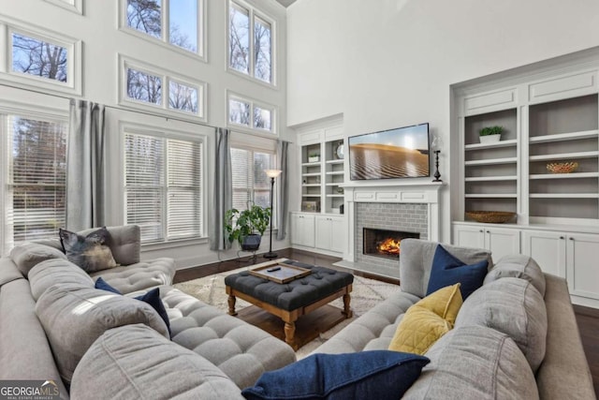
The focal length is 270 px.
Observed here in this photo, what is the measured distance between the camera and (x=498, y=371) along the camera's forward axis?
0.61 meters

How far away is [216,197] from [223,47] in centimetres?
279

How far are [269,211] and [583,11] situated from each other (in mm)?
4987

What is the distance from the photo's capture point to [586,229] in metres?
2.91

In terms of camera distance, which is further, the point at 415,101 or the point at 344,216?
the point at 344,216

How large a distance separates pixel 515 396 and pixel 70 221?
14.3ft

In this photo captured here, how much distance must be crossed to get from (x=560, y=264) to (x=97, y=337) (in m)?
4.21

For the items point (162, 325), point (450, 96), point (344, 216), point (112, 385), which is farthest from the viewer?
point (344, 216)

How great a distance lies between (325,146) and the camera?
19.0ft

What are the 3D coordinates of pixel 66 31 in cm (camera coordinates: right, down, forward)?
(-295, -214, 339)

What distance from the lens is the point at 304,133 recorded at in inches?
243

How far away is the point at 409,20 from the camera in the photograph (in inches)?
164

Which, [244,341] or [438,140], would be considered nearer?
[244,341]

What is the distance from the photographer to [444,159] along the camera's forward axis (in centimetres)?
387

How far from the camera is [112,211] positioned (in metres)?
3.79

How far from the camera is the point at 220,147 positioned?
4.86 metres

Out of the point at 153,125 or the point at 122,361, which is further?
the point at 153,125

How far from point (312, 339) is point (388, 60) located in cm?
432

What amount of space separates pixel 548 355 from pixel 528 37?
3951 millimetres

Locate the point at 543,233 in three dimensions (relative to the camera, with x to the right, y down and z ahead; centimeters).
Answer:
(284, 39, 311)

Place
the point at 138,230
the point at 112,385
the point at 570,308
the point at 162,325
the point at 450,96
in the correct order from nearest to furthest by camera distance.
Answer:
the point at 112,385 < the point at 162,325 < the point at 570,308 < the point at 138,230 < the point at 450,96

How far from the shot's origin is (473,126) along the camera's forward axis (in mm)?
3982

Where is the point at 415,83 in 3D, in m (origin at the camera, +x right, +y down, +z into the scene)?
(1.79, -1.80, 4.14)
